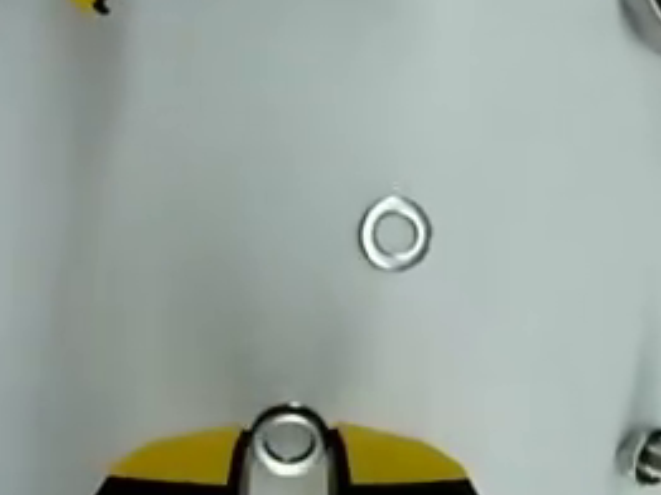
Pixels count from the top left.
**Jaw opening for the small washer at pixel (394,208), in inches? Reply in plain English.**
Width-wise, the small washer at pixel (394,208) comes in at 0.7 inches.

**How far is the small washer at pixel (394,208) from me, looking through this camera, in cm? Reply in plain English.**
The small washer at pixel (394,208) is at a depth of 13.8 centimetres.

